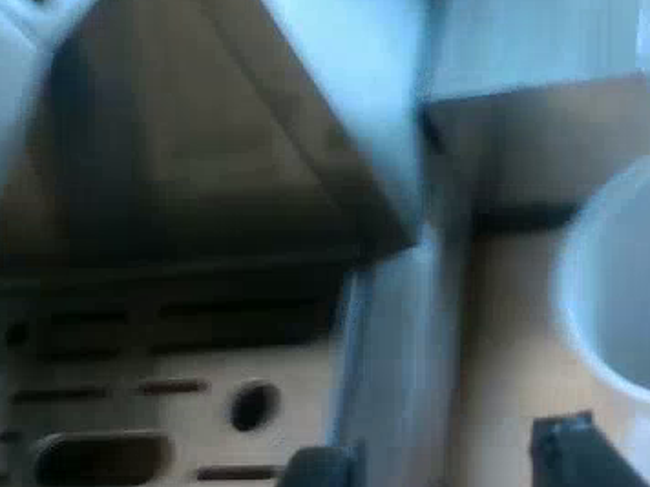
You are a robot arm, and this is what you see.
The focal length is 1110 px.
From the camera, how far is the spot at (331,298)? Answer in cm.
38.5
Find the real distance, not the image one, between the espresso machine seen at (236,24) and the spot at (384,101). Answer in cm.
7.3
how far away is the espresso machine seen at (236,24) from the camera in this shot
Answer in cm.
30.3
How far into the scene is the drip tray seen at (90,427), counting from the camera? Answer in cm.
40.1
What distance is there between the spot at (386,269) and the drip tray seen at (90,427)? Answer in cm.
11.8
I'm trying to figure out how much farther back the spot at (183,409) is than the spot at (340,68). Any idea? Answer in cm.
5.4
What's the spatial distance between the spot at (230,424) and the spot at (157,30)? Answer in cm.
13.6
